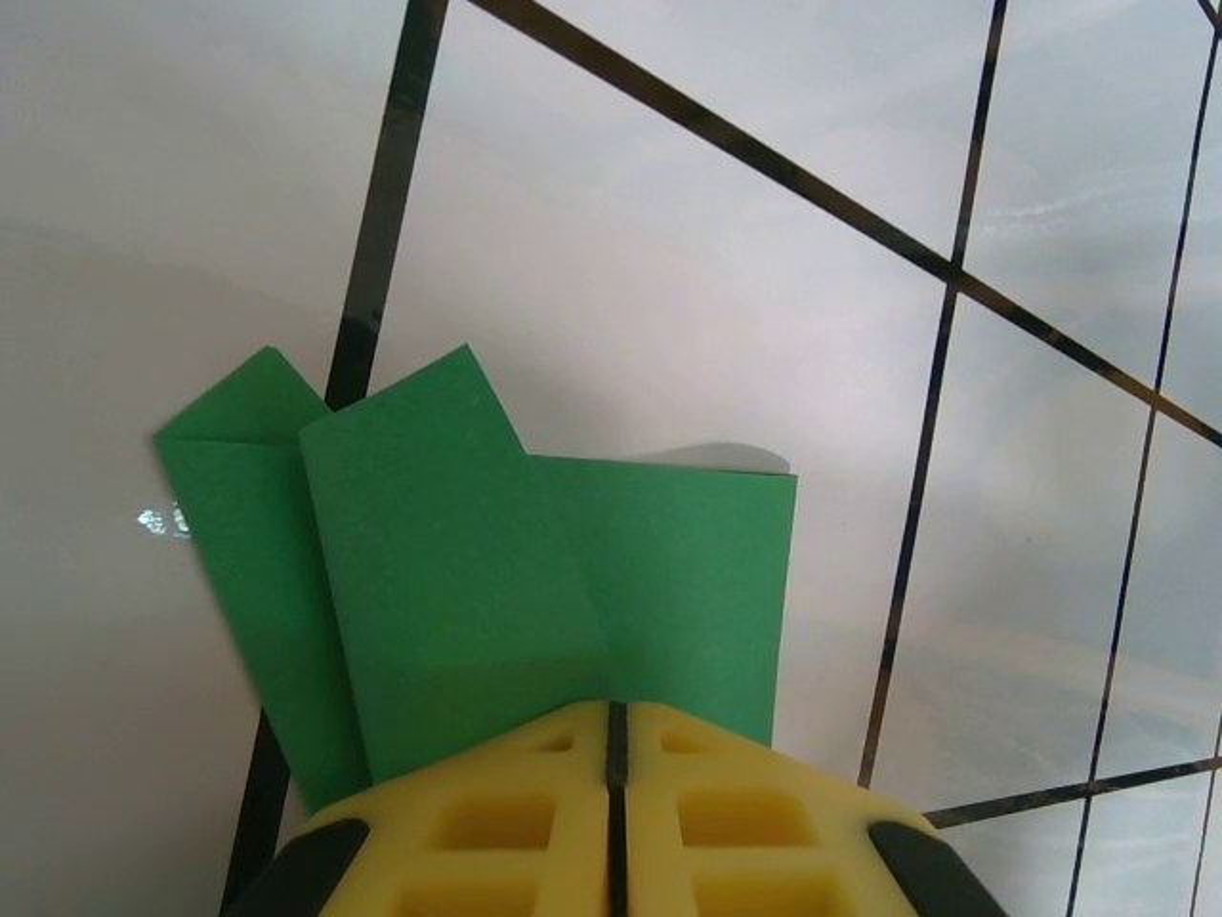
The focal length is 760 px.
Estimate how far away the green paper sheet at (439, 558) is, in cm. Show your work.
Actual span ≈ 2.5 cm
Edges: (334, 598), (556, 515)
Span in the image = sqrt((556 - 334)^2 + (598 - 515)^2) = 237 px
Depth = focal length * actual span / span in the image = 760 * 2.5 / 237 = 8.0 cm
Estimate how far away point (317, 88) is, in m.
0.070
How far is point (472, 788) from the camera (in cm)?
7.0
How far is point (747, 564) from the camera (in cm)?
10.5
